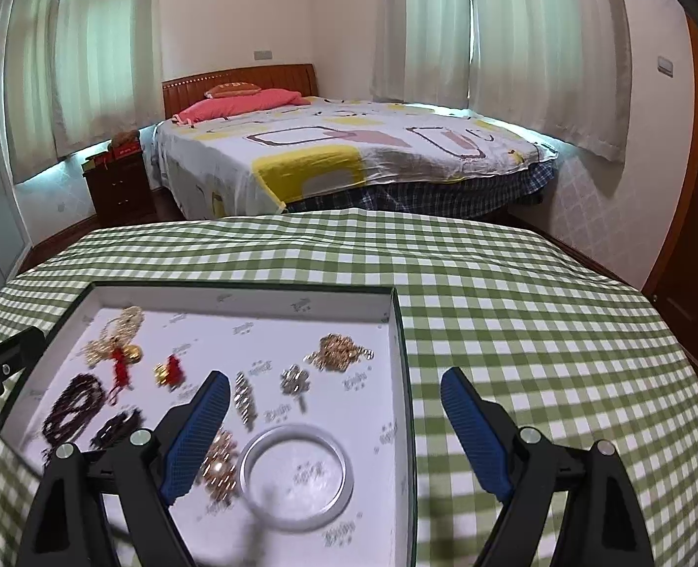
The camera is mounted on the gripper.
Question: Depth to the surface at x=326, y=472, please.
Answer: Looks like 155mm.

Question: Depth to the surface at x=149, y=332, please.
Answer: Looks like 240mm.

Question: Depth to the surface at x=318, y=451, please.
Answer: Looks like 166mm.

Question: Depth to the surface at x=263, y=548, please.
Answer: Looks like 112mm.

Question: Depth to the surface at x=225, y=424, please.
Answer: Looks like 177mm.

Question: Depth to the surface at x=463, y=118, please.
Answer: Looks like 1314mm.

